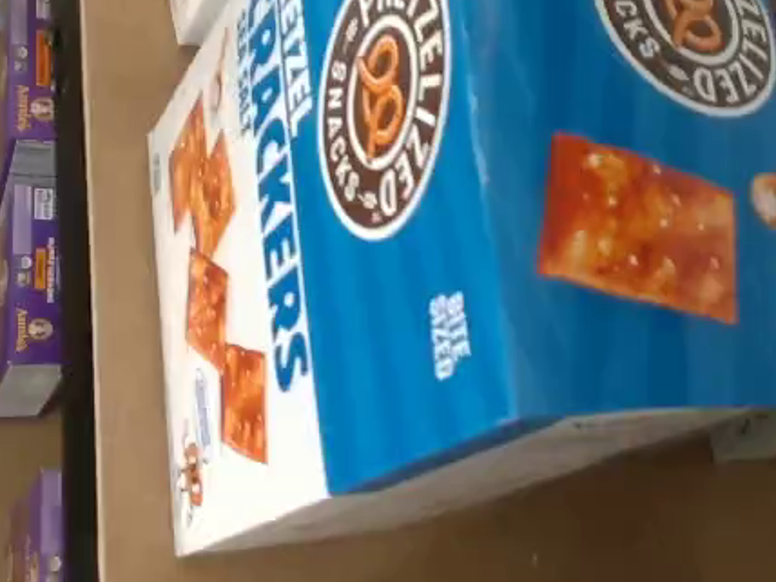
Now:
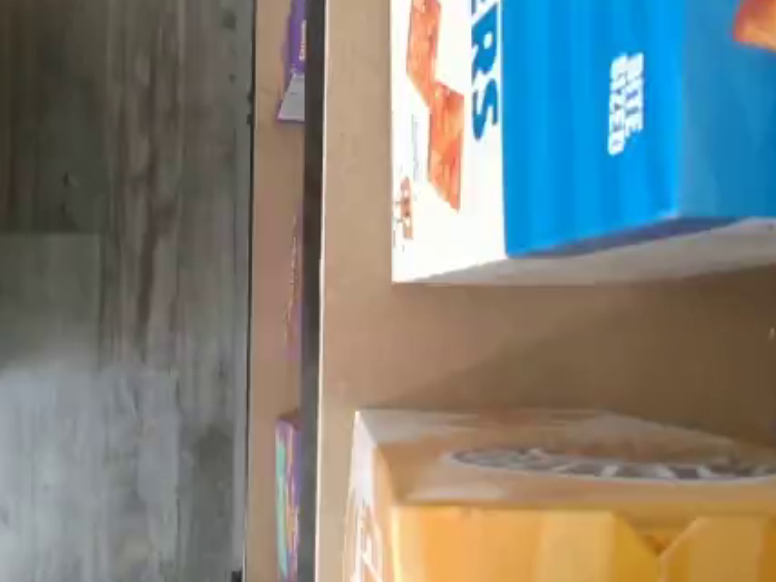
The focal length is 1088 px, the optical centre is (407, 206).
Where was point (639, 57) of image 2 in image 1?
[458, 295]
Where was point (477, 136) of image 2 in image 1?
[284, 388]
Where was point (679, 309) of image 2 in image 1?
[452, 547]
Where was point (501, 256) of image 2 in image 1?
[321, 495]
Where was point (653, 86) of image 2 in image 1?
[476, 316]
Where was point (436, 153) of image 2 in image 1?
[231, 412]
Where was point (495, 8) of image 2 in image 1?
[295, 270]
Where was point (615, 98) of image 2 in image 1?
[438, 332]
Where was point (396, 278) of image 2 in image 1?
[181, 551]
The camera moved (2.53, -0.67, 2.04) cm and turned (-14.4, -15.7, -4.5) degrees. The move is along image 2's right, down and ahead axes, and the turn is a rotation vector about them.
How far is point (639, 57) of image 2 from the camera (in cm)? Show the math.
In image 1: (458, 295)
Lens distortion: small
Without the rotation = (458, 295) rotated by (14.4, 15.7, 4.5) degrees = (776, 32)
Parallax in x = 776 - 639 = 137 px
Pixels from centre = 776 - 407 = 369 px
Depth = (focal length · move right - pixels from centre · move ahead) / parallax = (1088 · 2.53 - 369 · 2.04) / 137 = (2752.64 - 752.76) / 137 = 1999.88 / 137 = 14.6 cm
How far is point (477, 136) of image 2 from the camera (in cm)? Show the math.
In image 1: (284, 388)
Lens distortion: small
Without the rotation = (284, 388) rotated by (14.4, 15.7, 4.5) degrees = (582, 113)
Parallax in x = 582 - 477 = 105 px
Pixels from centre = 582 - 407 = 175 px
Depth = (focal length · move right - pixels from centre · move ahead) / parallax = (1088 · 2.53 - 175 · 2.04) / 105 = (2752.64 - 357) / 105 = 2395.64 / 105 = 22.8 cm
